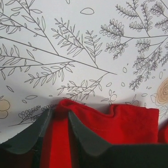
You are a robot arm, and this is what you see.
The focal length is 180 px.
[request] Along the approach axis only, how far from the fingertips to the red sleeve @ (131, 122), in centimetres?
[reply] 1.4 centimetres
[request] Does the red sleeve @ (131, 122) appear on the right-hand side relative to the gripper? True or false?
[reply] True
